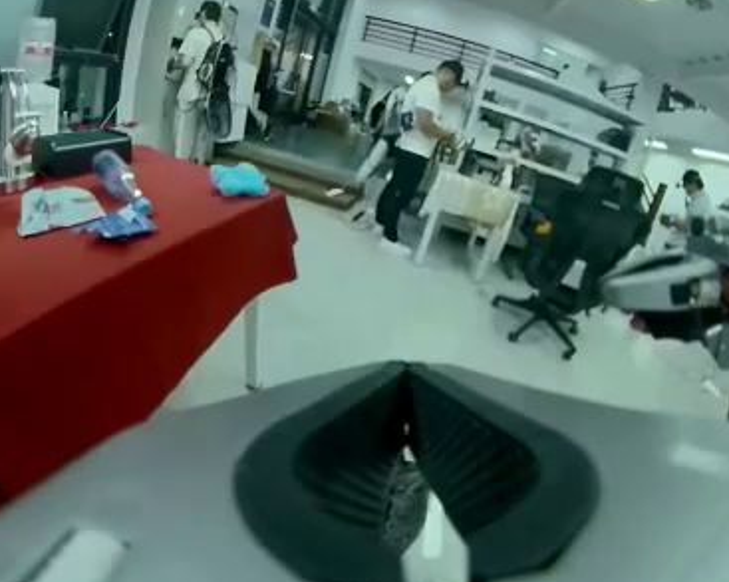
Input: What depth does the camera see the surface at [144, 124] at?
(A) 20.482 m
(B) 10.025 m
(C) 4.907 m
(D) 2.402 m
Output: (D) 2.402 m
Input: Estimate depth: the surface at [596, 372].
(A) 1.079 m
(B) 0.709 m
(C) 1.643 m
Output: (C) 1.643 m
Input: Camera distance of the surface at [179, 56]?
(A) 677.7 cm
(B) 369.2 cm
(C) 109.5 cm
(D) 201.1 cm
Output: (D) 201.1 cm
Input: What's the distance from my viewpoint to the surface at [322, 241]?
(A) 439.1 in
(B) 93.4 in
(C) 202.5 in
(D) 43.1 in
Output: (B) 93.4 in
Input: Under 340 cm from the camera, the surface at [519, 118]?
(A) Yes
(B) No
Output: (A) Yes
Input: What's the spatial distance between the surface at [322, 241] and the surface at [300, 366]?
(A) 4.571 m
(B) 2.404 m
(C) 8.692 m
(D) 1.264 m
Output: (D) 1.264 m
